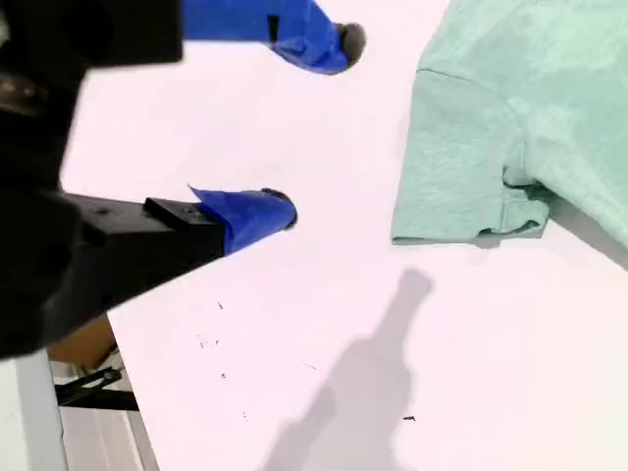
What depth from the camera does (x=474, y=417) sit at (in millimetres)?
157

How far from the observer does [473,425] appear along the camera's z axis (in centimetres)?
15.6
